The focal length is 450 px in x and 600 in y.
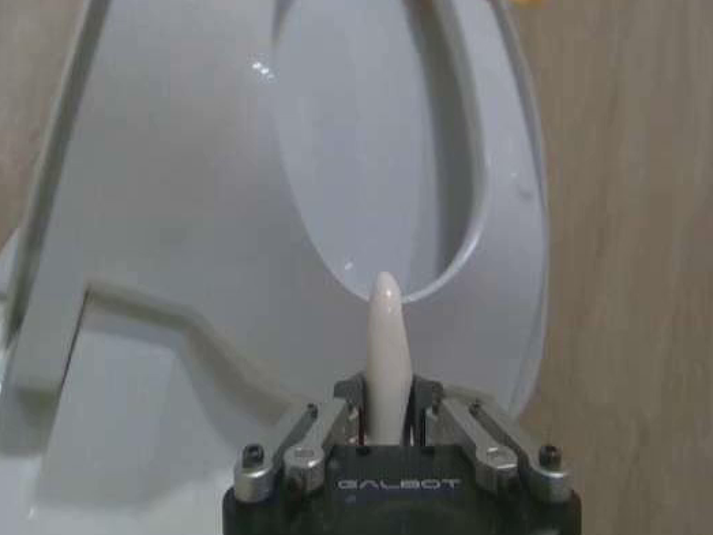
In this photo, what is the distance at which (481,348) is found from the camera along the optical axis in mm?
339

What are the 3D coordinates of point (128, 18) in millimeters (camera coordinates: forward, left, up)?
(218, 112, 92)

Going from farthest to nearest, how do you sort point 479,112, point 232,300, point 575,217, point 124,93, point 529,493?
point 575,217 > point 479,112 > point 232,300 > point 124,93 > point 529,493

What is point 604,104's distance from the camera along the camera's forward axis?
2.299ft

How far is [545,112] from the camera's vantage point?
2.591 feet

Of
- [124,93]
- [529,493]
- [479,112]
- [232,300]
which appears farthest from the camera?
[479,112]

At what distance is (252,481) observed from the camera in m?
0.110

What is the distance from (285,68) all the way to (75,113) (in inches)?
6.30

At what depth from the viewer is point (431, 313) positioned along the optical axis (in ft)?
1.013

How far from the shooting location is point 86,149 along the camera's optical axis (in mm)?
213

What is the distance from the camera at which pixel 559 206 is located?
2.389ft

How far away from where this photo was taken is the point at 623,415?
0.583m

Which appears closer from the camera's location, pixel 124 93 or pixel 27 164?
pixel 124 93

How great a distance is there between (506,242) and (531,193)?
0.057 meters

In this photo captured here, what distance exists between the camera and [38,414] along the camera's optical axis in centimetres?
24.9

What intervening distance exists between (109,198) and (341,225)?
0.576 feet

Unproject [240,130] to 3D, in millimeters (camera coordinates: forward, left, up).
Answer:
(249, 65, 57)

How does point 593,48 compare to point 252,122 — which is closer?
point 252,122

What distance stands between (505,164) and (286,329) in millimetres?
224

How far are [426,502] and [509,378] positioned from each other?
0.894 feet

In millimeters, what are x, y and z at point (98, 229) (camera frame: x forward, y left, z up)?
(225, 129, 14)

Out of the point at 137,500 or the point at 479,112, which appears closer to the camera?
the point at 137,500

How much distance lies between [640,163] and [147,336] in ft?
2.214
